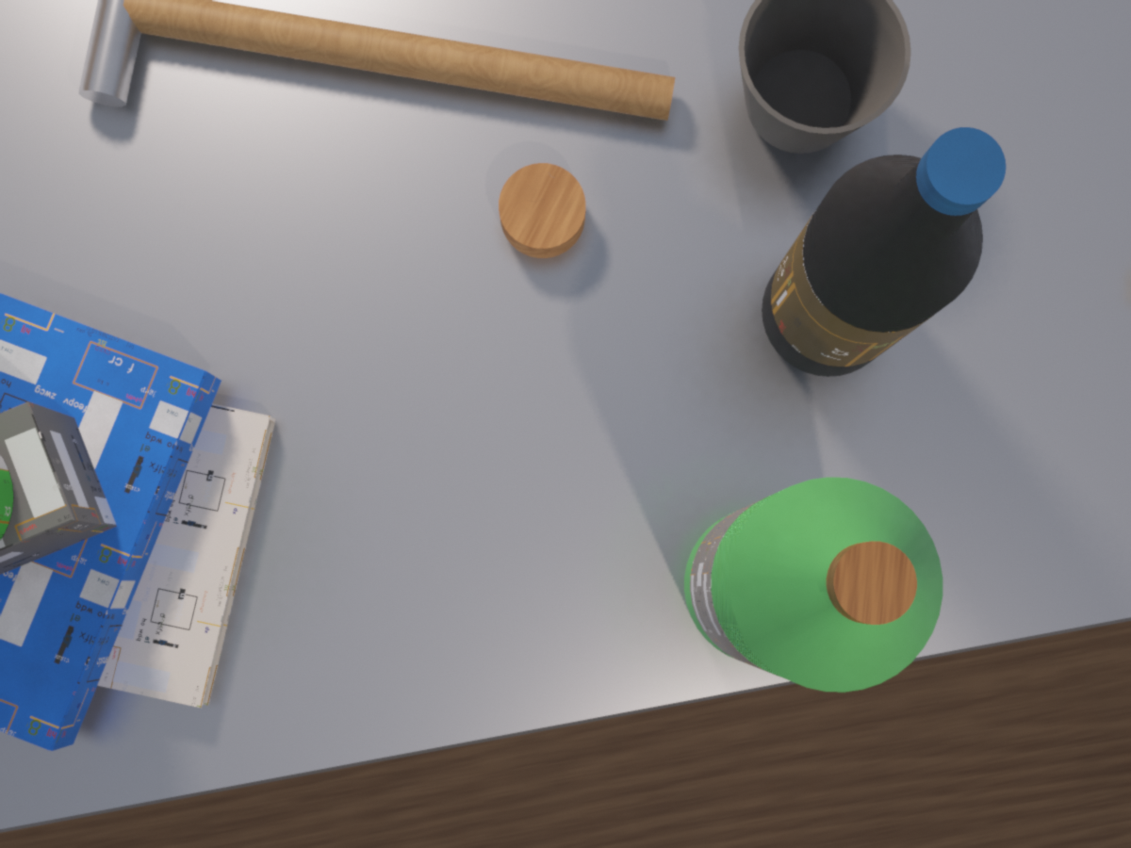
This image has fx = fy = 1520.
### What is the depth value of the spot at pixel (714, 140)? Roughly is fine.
approximately 88 centimetres

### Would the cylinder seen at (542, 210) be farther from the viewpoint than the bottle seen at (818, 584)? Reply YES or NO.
YES

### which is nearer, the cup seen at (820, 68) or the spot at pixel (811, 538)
the spot at pixel (811, 538)

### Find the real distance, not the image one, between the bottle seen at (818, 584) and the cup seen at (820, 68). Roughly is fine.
approximately 41 centimetres

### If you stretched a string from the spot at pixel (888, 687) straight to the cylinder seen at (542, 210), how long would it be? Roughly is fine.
approximately 84 centimetres

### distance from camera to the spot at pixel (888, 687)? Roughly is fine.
approximately 152 centimetres

